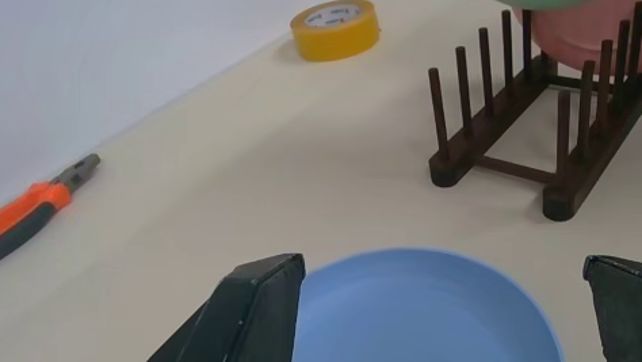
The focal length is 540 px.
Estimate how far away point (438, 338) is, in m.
0.303
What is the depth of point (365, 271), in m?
0.341
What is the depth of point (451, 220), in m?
0.384
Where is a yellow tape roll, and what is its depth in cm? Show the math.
Position in the image: (336, 30)
Opposite edges: (295, 40), (377, 19)
Size in pixels = √((377 − 295)² + (40 − 19)²) = 85 px
Physical size ≈ 10.1 cm
Depth = focal length × physical size ÷ size in pixels = 540 × 10.1 ÷ 85 = 64.2 cm
